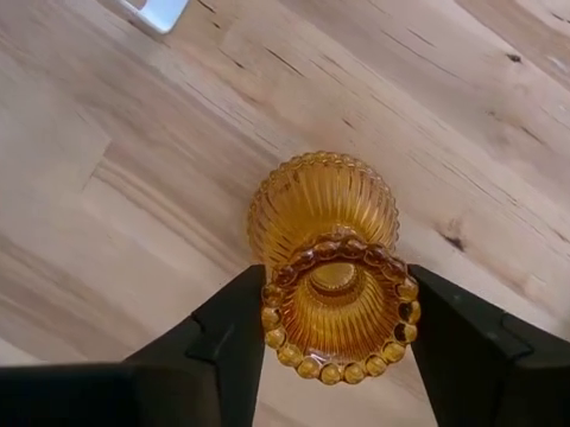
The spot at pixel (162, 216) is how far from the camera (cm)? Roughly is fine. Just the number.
20

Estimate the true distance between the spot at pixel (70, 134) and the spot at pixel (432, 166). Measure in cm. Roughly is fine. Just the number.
18

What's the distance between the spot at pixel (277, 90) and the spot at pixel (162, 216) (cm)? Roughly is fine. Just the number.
8

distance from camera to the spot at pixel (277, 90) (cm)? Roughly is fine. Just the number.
18

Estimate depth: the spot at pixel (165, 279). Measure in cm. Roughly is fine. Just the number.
20

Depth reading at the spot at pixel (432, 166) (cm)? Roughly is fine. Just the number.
18

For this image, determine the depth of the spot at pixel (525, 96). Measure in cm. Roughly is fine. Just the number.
18

